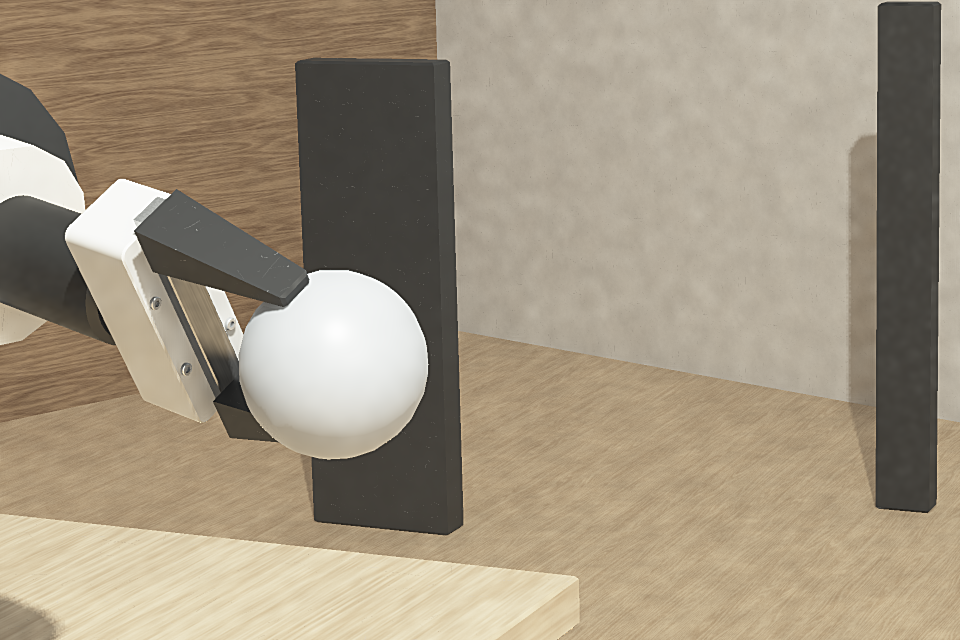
Is the ball at (334, 366) further away from the camera than the spot at pixel (667, 386)? (Y/N) N
How far away does the spot at pixel (734, 462) sit from the point where this was shot? Roughly is fine. 4.1 m
What's the camera depth reading for the spot at pixel (83, 184)? Roughly is fine. 4.5 m
How do the spot at pixel (112, 331) and the spot at pixel (702, 81) compare, which is closer to the camera? the spot at pixel (112, 331)
